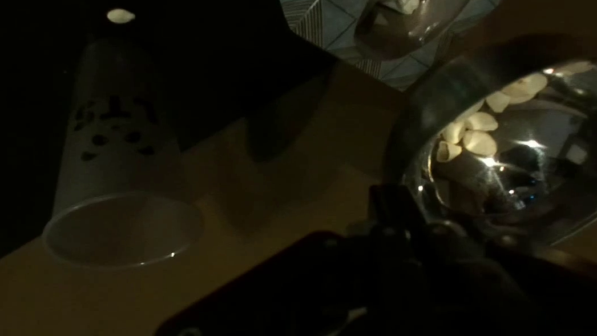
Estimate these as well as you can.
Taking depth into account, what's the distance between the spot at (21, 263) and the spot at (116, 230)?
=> About 338 mm.
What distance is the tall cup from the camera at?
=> About 255 mm.
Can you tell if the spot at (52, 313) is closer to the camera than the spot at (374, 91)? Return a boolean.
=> False
